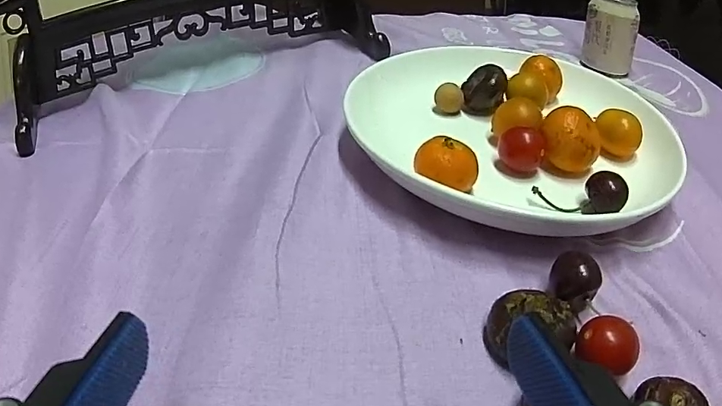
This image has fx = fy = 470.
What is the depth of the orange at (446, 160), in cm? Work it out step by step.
True size ≈ 3.8 cm
Edge pixels: (418, 148), (477, 174)
Size in the image = sqrt((477 - 418)^2 + (174 - 148)^2) = 64 px
Distance = focal length * true size / size in the image = 470 * 3.8 / 64 = 27.9 cm
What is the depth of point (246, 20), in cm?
48.1
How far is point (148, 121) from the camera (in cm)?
39.0
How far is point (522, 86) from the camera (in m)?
0.343
